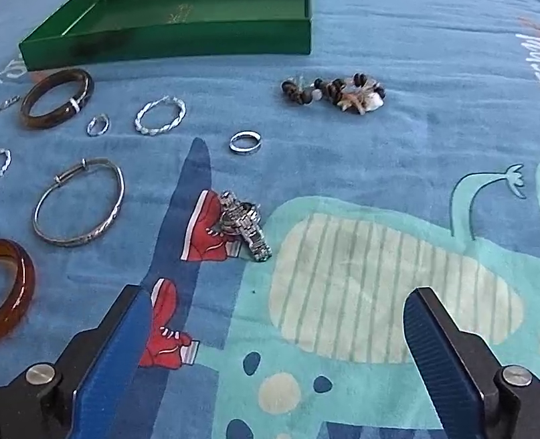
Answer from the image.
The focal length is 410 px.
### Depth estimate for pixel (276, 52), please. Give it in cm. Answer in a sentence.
Seen from the camera, pixel (276, 52) lies at a depth of 34.0 centimetres.

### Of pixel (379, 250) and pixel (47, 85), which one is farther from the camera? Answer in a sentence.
Between pixel (47, 85) and pixel (379, 250), the more distant from the lens is pixel (47, 85).

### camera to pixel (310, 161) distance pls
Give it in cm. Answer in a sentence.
The distance from the camera to pixel (310, 161) is 25.7 centimetres.

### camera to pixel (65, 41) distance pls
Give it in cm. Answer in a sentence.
The z-distance from the camera to pixel (65, 41) is 34.1 centimetres.

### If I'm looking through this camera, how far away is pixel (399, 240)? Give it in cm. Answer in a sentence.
The camera is separated from pixel (399, 240) by 21.7 centimetres.

